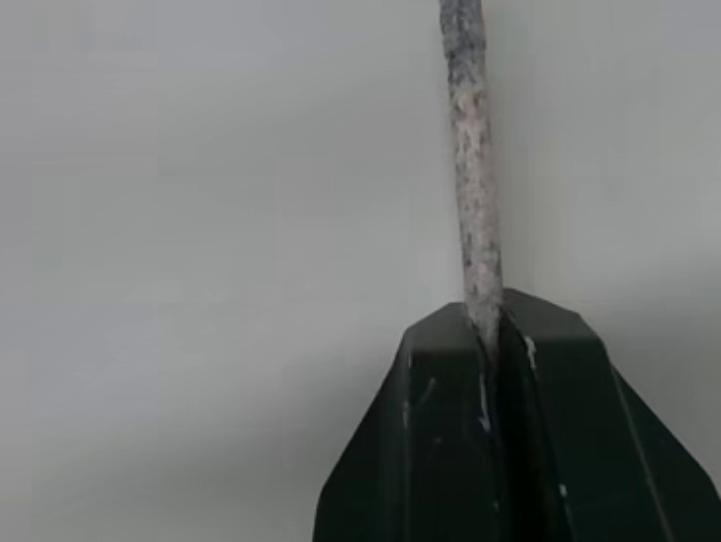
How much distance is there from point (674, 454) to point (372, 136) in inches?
2.17

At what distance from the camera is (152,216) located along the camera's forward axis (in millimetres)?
104

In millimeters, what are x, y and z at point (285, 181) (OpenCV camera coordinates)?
(-10, -12, 102)

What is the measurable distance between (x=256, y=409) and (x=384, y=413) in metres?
0.029

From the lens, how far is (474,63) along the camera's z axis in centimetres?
9.8

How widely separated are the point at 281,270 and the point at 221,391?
17mm

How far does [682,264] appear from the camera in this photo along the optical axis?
97mm

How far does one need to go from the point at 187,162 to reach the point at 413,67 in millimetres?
33

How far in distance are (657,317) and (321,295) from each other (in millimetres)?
43

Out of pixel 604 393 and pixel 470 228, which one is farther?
pixel 470 228

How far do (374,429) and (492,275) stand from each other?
28 mm

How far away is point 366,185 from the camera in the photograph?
0.100 m

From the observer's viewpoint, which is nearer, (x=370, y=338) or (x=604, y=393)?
(x=604, y=393)

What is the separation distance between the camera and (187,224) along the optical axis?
0.103 m

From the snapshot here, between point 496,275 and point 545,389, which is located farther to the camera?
point 496,275

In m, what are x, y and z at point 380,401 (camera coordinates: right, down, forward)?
(0.002, 0.013, 0.075)

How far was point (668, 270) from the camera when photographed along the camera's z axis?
97mm

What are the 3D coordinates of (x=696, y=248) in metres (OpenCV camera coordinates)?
(0.044, -0.003, 0.097)

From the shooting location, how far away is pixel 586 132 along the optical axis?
9.9 cm

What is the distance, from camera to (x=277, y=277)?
10.0 cm

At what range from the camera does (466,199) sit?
97 millimetres
